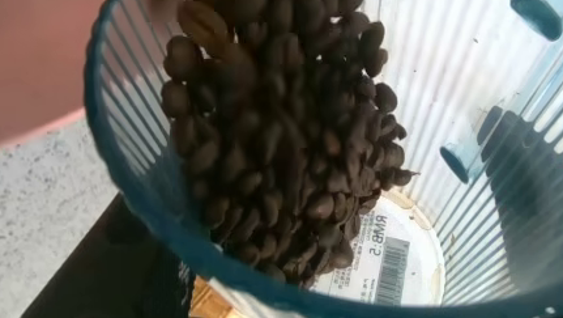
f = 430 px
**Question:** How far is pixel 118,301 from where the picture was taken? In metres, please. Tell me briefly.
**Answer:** The z-distance from the camera to pixel 118,301 is 0.073 m.

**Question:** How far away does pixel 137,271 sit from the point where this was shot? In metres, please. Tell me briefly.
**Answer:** In camera coordinates, pixel 137,271 has a depth of 0.077 m.

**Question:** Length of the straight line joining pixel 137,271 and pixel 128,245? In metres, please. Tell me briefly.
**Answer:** The segment joining pixel 137,271 and pixel 128,245 has a length of 0.006 m.

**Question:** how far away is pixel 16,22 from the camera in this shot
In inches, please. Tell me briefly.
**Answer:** From where the picture was taken, pixel 16,22 is about 4.7 in away.

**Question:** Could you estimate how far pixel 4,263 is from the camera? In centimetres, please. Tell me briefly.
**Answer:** Seen from the camera, pixel 4,263 lies at a depth of 29.9 cm.

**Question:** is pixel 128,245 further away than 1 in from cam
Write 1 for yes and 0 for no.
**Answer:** 1

